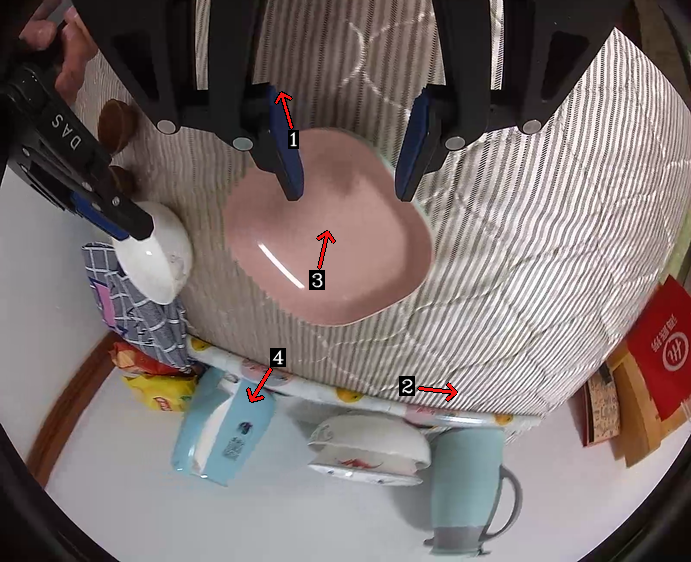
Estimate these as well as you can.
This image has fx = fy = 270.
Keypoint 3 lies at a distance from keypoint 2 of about 273 mm.
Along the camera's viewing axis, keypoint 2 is 306 mm out.
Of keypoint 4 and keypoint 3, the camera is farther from keypoint 4.
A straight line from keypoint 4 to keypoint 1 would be 412 mm long.
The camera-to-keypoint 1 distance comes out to 167 mm.
